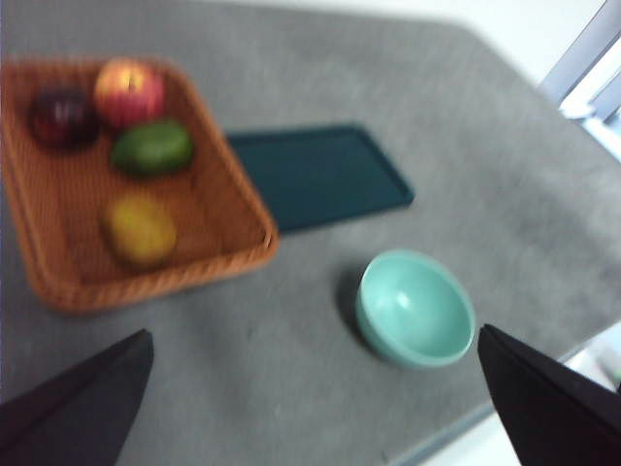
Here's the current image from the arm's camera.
**Question:** Turning the photo upside down by flipping it top to bottom, on which side would the bowl seen at (414, 315) appear, right or left?
(A) right (B) left
**Answer:** A

**Question:** Would cropping away the left half of this picture keep the bowl seen at (414, 315) in view?
(A) yes (B) no
**Answer:** A

**Question:** Were the dark purple fruit seen at (63, 116) moved across to the gripper's other side, would it appear left of the gripper in the image?
(A) yes (B) no
**Answer:** B

